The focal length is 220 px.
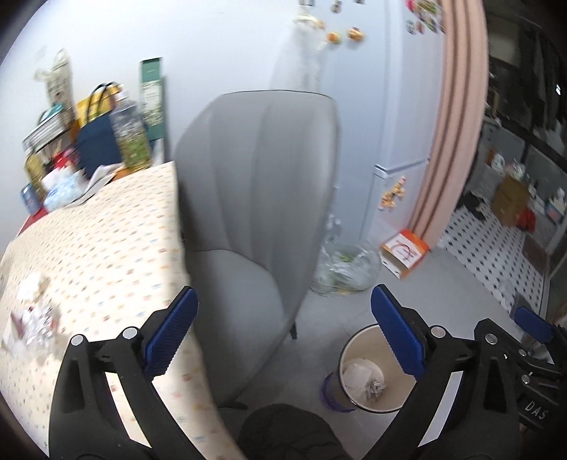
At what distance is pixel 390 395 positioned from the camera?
0.439 meters

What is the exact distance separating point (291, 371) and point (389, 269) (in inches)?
29.73

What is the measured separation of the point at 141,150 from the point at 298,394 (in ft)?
3.228

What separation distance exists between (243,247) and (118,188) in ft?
1.292

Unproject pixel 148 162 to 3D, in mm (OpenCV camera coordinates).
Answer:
(-374, -177, 502)

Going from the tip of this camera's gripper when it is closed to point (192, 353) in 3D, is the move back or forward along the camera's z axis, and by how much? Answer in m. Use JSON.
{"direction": "forward", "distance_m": 0.051}

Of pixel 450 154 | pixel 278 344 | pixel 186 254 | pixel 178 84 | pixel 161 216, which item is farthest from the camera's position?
pixel 450 154

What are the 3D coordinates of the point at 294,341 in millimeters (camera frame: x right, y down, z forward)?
(49, 497, 844)

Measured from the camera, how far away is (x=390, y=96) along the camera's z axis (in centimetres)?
60.1

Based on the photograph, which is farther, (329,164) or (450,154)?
(450,154)

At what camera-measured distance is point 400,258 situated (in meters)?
1.037

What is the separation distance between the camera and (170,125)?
2.634 feet

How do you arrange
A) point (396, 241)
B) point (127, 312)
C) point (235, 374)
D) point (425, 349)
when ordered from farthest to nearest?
point (396, 241), point (235, 374), point (127, 312), point (425, 349)

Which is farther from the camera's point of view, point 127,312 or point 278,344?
point 278,344

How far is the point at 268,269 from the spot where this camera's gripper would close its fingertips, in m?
0.481

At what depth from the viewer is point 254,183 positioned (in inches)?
20.59

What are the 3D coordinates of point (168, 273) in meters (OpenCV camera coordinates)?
(-0.142, 0.058, 0.240)

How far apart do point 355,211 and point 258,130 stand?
68.5 cm

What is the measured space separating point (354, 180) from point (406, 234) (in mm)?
542

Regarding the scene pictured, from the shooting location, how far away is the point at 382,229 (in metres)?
1.026

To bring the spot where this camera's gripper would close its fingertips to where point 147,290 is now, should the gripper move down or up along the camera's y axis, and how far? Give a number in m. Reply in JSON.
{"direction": "down", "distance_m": 0.040}

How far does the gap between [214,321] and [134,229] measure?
0.993 ft

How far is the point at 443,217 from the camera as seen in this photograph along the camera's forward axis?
98.0 cm

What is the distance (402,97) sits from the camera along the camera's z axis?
0.588 metres

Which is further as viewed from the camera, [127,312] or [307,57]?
[307,57]

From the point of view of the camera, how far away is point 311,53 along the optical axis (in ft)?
2.539

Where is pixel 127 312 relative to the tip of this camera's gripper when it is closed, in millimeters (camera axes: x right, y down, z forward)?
(-175, 62, 54)
